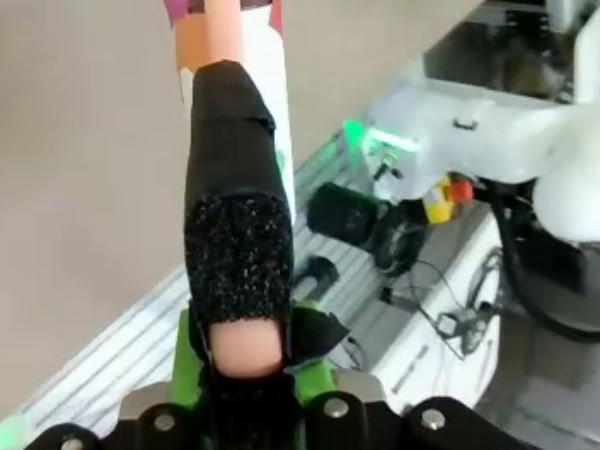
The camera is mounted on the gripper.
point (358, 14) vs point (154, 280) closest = point (154, 280)
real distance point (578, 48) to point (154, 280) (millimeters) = 1830
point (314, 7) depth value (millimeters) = 571
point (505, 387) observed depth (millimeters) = 3177
